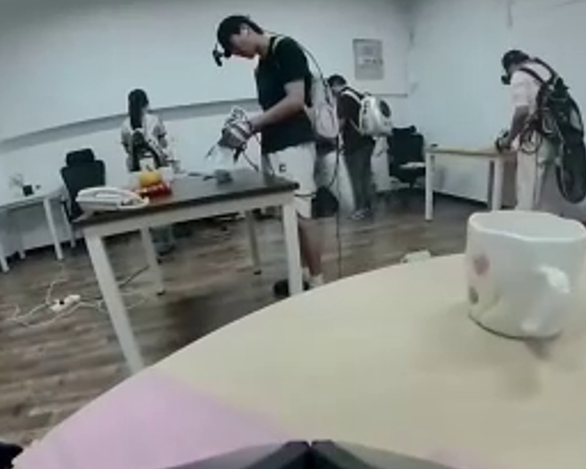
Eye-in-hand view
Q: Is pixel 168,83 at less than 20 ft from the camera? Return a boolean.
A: true
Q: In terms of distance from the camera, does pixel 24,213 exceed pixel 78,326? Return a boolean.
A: true
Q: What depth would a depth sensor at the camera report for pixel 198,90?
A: About 13.3 ft.
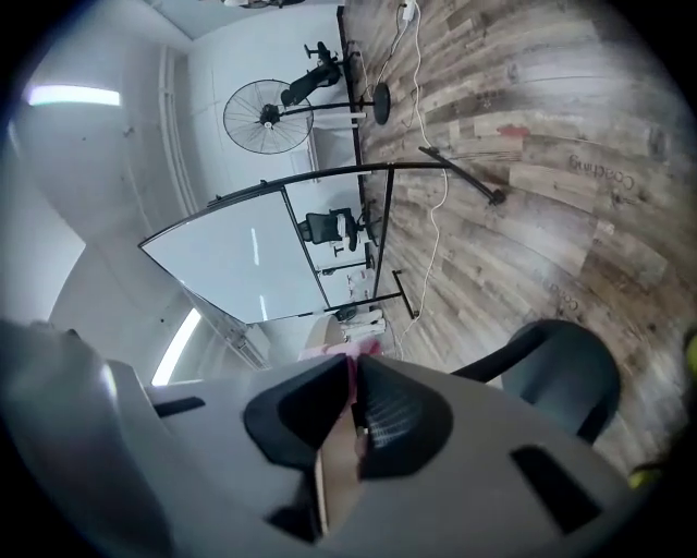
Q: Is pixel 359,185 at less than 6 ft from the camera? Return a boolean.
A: false
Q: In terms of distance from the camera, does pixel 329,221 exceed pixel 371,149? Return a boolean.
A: true
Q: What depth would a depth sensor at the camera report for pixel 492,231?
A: About 1.9 ft.
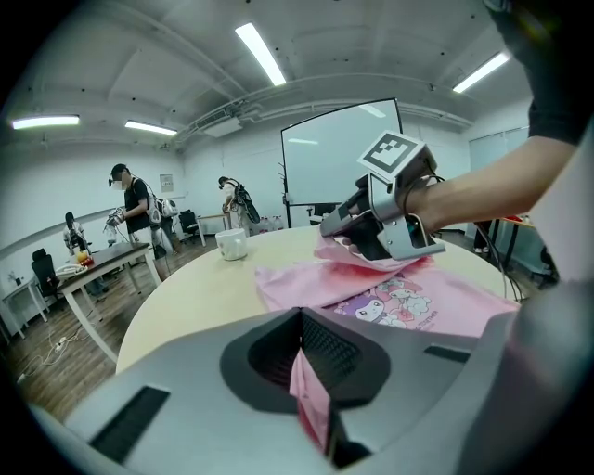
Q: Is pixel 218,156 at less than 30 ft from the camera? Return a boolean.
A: true
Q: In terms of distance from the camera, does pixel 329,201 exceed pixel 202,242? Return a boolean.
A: false
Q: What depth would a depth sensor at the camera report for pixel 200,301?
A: About 0.8 ft.
